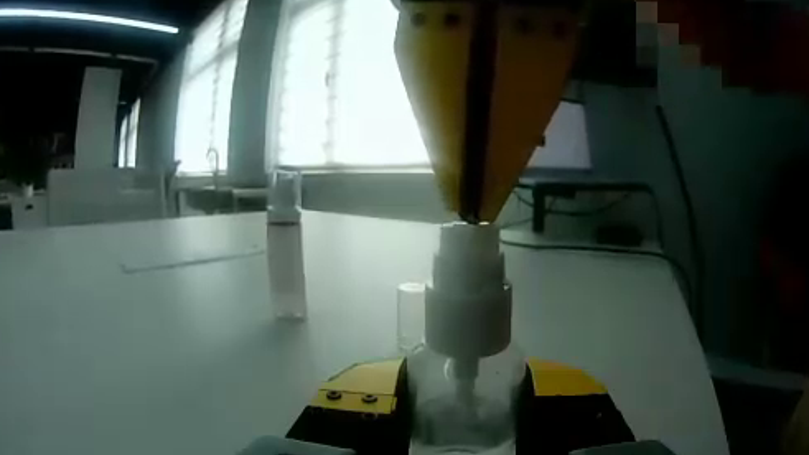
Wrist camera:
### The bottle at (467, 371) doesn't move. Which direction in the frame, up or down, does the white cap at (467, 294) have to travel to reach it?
Down

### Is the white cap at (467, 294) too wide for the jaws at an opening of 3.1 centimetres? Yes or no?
No

